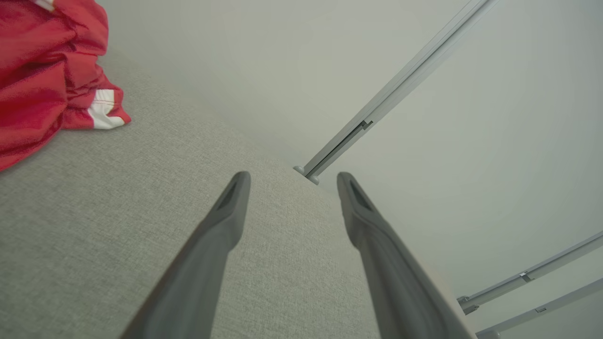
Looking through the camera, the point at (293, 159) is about 78 cm away.
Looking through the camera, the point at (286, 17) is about 57 cm away.
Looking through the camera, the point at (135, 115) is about 28 cm away.
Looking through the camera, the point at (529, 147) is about 70 cm away.
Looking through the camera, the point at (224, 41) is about 61 cm away.
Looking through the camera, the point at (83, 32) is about 20 cm away.
